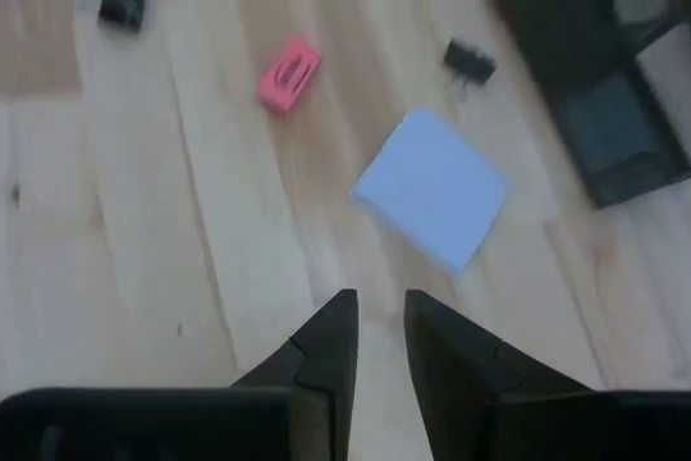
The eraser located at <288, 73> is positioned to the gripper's left.
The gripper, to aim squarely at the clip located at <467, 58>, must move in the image up.
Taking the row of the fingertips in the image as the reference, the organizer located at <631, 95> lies above it.
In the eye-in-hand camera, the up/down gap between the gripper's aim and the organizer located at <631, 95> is 4.2 centimetres up.
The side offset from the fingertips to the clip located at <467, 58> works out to 7.0 centimetres to the right.
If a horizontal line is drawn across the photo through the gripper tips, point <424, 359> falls below it.
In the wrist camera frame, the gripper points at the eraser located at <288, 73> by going up.
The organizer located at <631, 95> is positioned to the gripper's right.
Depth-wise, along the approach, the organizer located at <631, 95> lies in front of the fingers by 23.9 centimetres.
